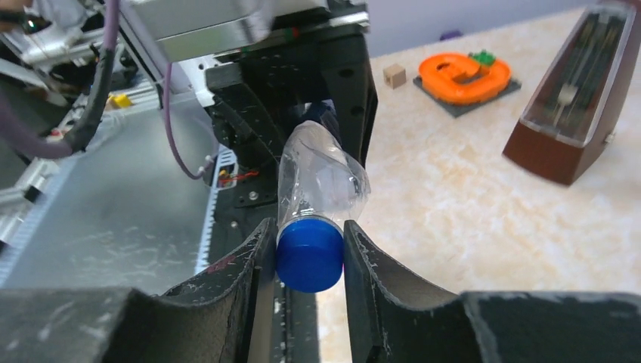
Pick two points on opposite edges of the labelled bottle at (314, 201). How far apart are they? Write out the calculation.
Actual span: about 4.7 cm
Edges: (279, 201), (364, 203)
Span in the image = sqrt((364 - 279)^2 + (203 - 201)^2) = 85 px
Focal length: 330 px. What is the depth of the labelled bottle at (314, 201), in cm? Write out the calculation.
Depth = focal length * actual span / span in the image = 330 * 4.7 / 85 = 18.2 cm
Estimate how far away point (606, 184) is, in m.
0.40
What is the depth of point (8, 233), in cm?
59.2
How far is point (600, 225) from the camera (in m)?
0.37
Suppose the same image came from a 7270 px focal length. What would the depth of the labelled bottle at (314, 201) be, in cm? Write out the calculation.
Depth = focal length * actual span / span in the image = 7270 * 4.7 / 85 = 402.0 cm
